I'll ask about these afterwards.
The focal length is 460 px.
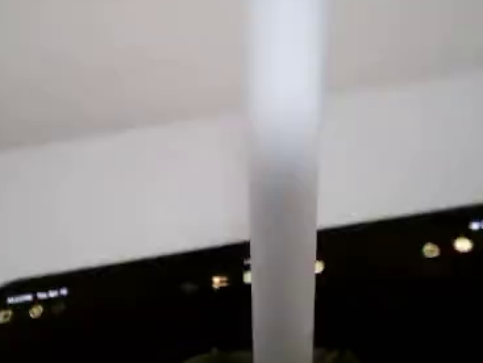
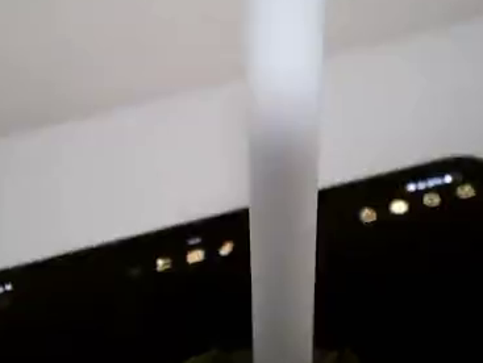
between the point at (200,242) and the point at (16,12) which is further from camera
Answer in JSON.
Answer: {"value": "point at (16,12)"}
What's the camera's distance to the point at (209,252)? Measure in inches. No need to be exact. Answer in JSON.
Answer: {"value_in": 5}
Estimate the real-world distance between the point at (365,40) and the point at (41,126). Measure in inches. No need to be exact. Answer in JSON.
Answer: {"value_in": 6}
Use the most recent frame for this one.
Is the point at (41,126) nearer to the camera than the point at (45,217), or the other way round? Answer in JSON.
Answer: {"value": "point at (45,217)"}
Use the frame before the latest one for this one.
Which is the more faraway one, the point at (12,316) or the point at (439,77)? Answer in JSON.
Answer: {"value": "point at (439,77)"}
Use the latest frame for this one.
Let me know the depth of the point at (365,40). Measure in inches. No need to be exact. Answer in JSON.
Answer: {"value_in": 8}
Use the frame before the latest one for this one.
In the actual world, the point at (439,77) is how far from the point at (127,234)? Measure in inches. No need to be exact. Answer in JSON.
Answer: {"value_in": 6}
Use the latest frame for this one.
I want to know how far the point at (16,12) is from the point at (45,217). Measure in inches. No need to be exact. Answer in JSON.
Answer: {"value_in": 3}
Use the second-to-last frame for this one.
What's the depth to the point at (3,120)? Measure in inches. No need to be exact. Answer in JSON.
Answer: {"value_in": 8}
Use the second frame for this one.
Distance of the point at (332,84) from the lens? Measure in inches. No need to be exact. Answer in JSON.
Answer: {"value_in": 8}
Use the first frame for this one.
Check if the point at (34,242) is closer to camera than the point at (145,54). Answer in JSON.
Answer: {"value": true}
